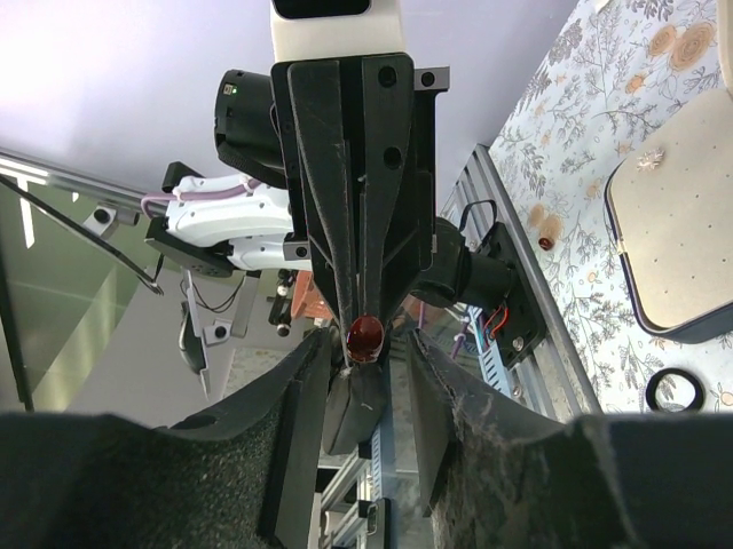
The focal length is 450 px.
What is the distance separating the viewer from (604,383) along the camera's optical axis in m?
0.37

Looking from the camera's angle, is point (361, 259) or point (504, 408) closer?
point (504, 408)

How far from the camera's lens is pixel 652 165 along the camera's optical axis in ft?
1.09

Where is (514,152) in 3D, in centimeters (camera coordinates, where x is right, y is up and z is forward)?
(20.0, 17.6, 61.9)

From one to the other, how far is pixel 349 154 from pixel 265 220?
0.799ft

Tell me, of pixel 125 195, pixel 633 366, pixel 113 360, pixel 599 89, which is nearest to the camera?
pixel 633 366

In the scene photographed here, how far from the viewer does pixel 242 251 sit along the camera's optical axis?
50.4 cm

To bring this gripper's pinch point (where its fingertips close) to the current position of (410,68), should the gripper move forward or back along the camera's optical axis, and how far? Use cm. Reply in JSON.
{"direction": "forward", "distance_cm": 3.1}

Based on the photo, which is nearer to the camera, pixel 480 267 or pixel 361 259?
pixel 361 259

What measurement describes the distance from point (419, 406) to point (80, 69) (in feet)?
2.52

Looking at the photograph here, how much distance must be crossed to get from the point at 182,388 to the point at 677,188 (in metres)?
2.41

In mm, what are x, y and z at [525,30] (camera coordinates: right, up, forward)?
(220, 355, 631)

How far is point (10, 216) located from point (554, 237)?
10.597 ft

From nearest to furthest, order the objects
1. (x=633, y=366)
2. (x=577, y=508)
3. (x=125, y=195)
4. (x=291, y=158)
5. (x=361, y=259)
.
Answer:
(x=577, y=508)
(x=361, y=259)
(x=291, y=158)
(x=633, y=366)
(x=125, y=195)

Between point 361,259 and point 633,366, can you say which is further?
point 633,366

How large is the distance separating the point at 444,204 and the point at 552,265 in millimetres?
380

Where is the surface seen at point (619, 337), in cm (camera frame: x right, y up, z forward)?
(20.5, -4.8, 36.7)

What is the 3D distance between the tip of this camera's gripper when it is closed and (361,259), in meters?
0.03

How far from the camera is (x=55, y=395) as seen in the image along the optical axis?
155.76 inches

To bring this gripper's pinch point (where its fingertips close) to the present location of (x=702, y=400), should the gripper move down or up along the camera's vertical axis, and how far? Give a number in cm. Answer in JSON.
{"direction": "down", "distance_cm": 6.1}

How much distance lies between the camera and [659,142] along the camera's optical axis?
1.100 ft

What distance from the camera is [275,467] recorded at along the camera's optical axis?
0.07m

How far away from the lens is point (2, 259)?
2894 millimetres

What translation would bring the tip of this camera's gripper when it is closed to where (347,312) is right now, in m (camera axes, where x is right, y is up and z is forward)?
(-0.008, 0.007, 0.012)

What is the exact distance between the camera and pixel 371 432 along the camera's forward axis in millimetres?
840

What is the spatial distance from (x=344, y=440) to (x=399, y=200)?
723mm

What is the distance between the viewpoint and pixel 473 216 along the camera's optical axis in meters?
0.69
